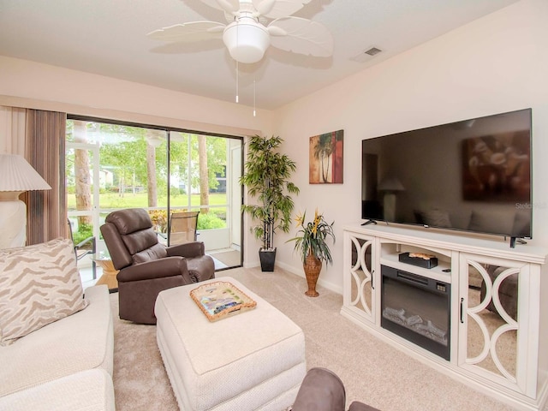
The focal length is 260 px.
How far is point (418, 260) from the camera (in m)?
1.992
